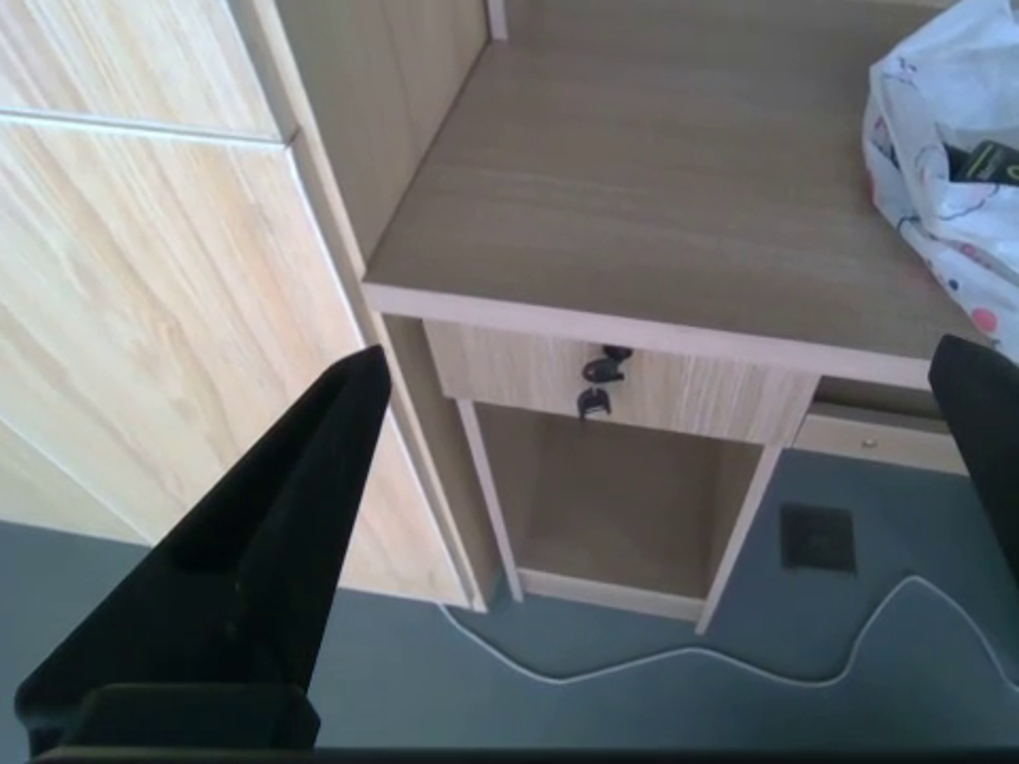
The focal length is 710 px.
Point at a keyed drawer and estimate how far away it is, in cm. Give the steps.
Pixel: (699, 395)
Edge pixels: (433, 358), (805, 411)
Span in the image = sqrt((805 - 433)^2 + (411 - 358)^2) = 376 px
True span ≈ 28.5 cm
Distance = focal length * true span / span in the image = 710 * 28.5 / 376 = 53.8 cm
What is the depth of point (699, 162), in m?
0.55
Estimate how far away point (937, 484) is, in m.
1.17
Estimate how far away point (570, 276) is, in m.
0.48
